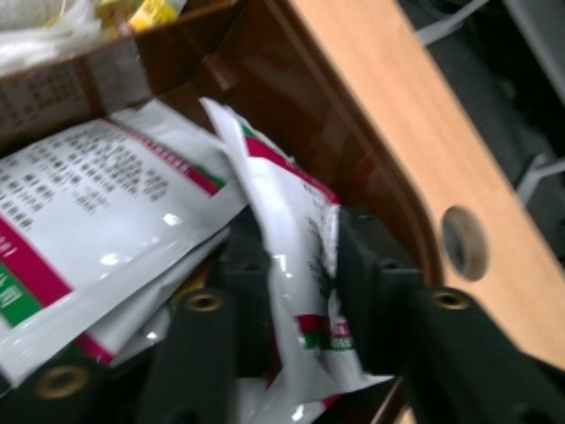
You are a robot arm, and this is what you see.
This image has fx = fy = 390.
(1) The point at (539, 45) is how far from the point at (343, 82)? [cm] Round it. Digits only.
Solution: 173
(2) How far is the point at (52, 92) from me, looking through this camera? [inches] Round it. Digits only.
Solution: 4
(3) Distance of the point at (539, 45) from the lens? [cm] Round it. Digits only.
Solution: 146
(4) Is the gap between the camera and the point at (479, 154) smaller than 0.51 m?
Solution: Yes
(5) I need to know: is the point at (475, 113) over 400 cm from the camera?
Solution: No
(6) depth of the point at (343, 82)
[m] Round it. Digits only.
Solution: 0.13
